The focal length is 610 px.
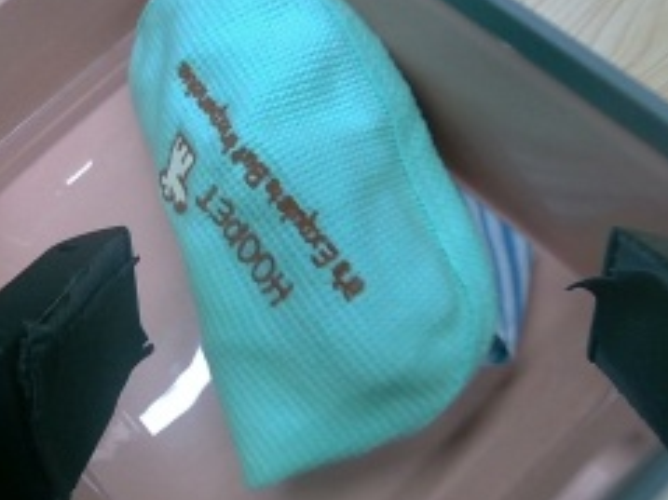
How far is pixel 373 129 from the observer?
7.63 inches

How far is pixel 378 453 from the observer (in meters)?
0.204

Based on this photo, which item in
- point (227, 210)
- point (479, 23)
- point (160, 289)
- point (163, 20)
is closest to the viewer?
point (479, 23)

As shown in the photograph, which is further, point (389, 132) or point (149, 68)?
point (149, 68)

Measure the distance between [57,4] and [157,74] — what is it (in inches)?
2.93

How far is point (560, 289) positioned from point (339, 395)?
0.093m

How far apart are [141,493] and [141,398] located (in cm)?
3.4

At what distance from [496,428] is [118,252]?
15.0 centimetres

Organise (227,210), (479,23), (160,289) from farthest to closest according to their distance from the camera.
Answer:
1. (160,289)
2. (227,210)
3. (479,23)

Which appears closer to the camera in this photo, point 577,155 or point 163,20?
point 577,155

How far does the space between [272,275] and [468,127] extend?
8.4 centimetres

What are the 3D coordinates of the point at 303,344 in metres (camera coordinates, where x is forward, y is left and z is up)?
(0.170, 0.009, -0.027)

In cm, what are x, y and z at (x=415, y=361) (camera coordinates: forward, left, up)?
(17.0, -2.3, -3.1)

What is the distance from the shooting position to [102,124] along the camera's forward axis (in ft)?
0.871

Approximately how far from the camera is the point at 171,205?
20.0 cm

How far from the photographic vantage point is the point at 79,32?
0.862 ft

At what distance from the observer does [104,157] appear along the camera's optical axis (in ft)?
0.852

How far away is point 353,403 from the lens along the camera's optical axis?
0.172 meters

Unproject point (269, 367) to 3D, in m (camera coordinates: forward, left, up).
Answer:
(0.174, 0.019, -0.034)

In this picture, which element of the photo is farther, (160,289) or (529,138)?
(160,289)

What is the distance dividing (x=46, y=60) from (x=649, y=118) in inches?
9.23

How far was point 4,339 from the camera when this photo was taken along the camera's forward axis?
0.224 feet

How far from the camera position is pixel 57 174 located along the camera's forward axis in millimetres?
260
